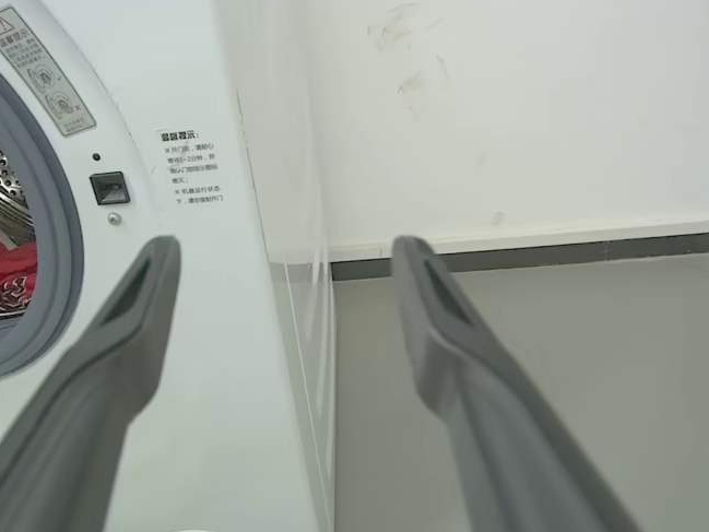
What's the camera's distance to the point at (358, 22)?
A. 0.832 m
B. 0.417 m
A.
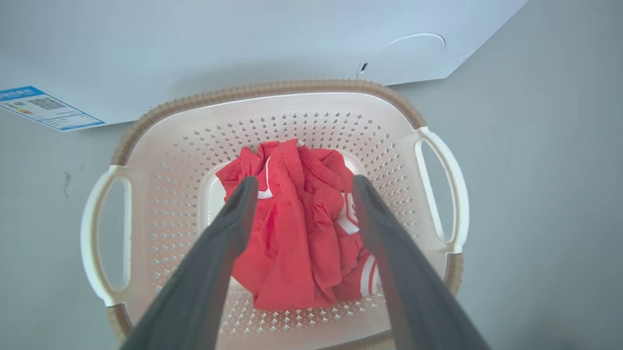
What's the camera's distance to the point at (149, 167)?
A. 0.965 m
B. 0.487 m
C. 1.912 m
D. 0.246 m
D.
